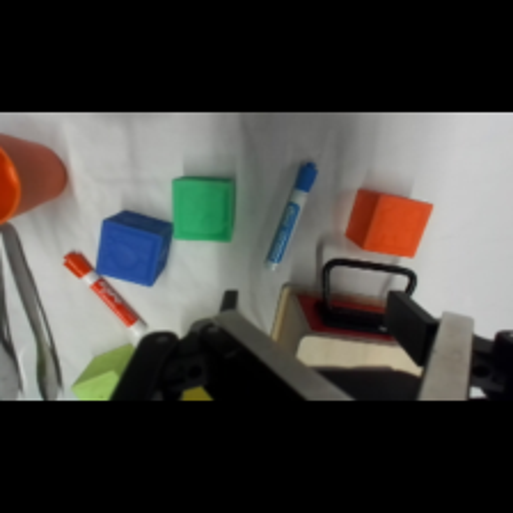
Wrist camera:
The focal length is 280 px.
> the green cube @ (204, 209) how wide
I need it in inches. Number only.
2.1
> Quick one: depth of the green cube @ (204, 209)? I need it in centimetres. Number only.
25.5
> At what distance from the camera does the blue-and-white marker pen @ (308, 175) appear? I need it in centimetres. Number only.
28.4
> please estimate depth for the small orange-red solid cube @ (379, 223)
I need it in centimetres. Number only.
26.4
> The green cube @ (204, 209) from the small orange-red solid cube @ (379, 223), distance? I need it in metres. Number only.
0.165
